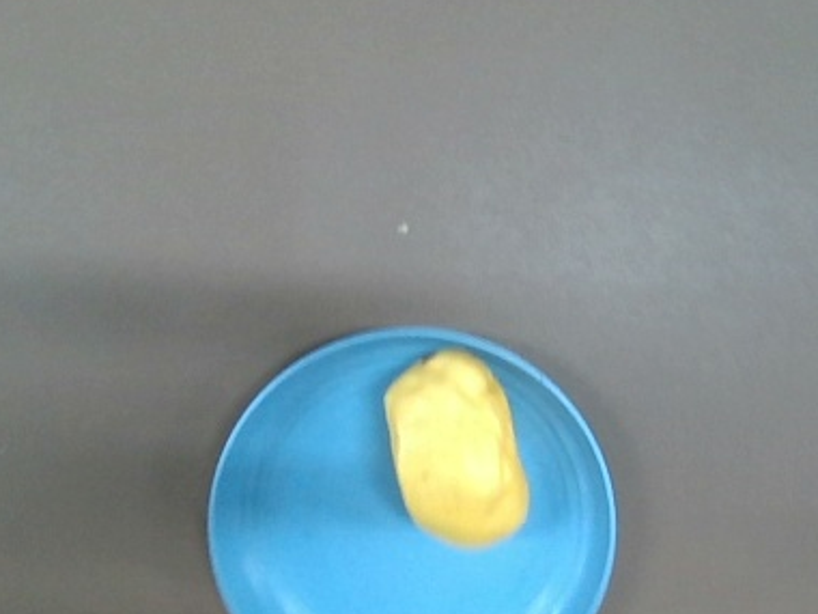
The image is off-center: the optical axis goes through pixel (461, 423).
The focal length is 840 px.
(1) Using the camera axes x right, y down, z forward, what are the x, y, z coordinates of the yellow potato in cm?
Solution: (0.1, 2.7, 37.0)
